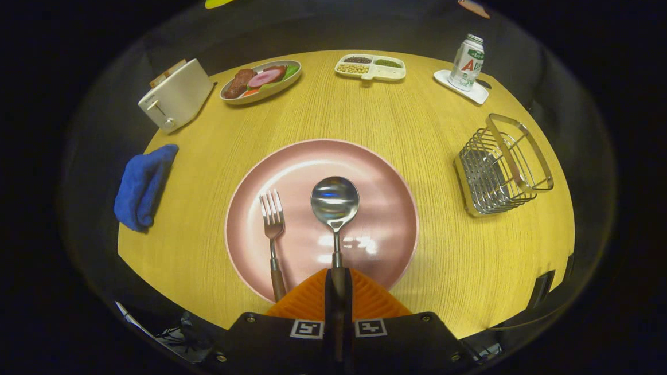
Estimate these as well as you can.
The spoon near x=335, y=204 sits 16.6 centimetres from the camera.
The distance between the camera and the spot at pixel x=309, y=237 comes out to 18.5 centimetres.
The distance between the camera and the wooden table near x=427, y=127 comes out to 25.0 centimetres.
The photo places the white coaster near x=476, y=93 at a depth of 29.1 centimetres.
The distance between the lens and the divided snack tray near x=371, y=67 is 34.2 centimetres.
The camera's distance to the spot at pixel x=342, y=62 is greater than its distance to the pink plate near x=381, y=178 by 16.0 centimetres.
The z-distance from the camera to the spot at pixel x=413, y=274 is 16.0 centimetres.
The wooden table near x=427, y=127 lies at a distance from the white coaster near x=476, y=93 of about 24.9 centimetres.
